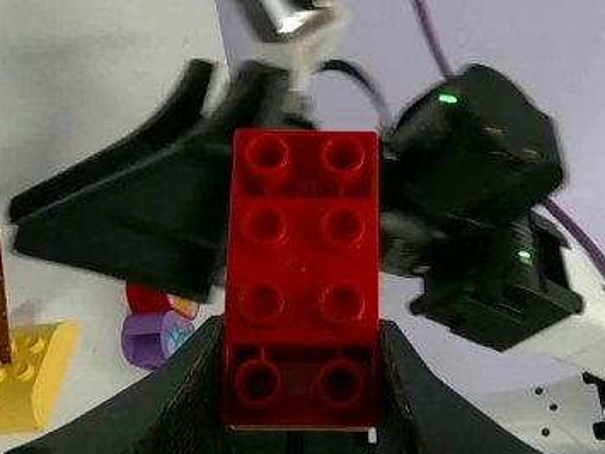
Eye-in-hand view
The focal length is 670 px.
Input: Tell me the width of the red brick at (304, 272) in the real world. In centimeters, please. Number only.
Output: 3.1
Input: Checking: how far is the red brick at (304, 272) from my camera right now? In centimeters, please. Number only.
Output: 13.4
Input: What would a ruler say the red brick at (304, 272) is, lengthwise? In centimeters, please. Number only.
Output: 6.0
